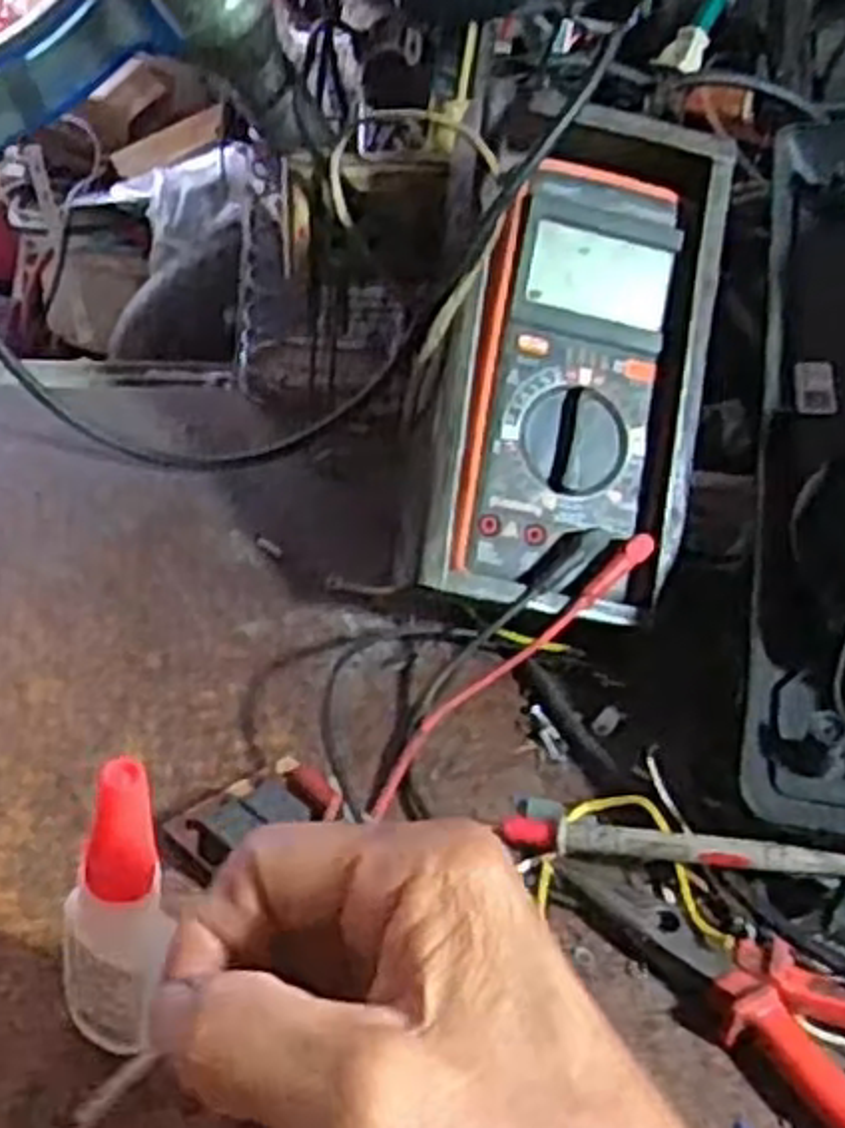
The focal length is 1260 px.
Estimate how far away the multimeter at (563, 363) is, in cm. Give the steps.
Edge pixels: (590, 105), (521, 590)
Physical span ≈ 19.8 cm
Span in pixels = √((590 - 521)² + (590 - 105)²) = 490 px
Distance = focal length × physical span / span in pixels = 1260 × 19.8 / 490 = 50.9 cm
